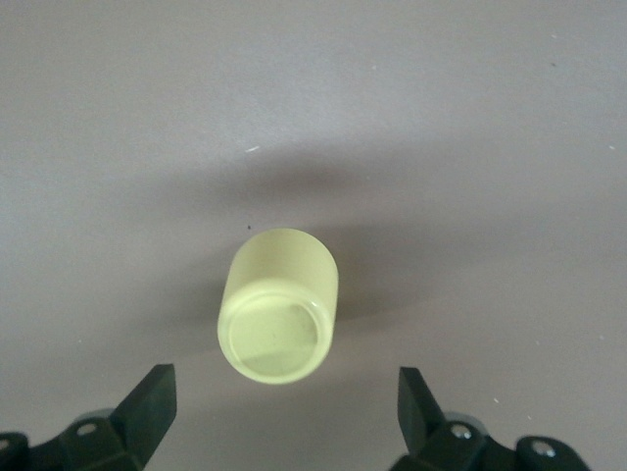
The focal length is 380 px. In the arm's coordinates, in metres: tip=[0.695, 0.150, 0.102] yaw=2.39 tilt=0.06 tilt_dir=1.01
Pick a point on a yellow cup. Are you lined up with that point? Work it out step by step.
Yellow cup: at (279, 299)
Going straight down, the gripper lands at: (292, 351)
Offset right in the picture ≈ -0.005 m
Offset up in the picture ≈ 0.026 m
Picture right, in the arm's axes = (cos(yaw), sin(yaw)) = (cos(2.39), sin(2.39)) = (-0.731, 0.683)
Picture up, in the arm's axes = (-sin(yaw), cos(yaw)) = (-0.683, -0.731)
Move = offset right × picture right + offset up × picture up = -0.005 × (-0.731, 0.683) + 0.026 × (-0.683, -0.731) = (-0.014, -0.022) m
New position = tip + move = (0.695, 0.150) + (-0.014, -0.022) = (0.681, 0.128) m
Distance to move = √((-0.014)² + (-0.022)²) = 0.026 m
Lined up (within 0.02 m)? 0.026 ≥ 0.02, so no
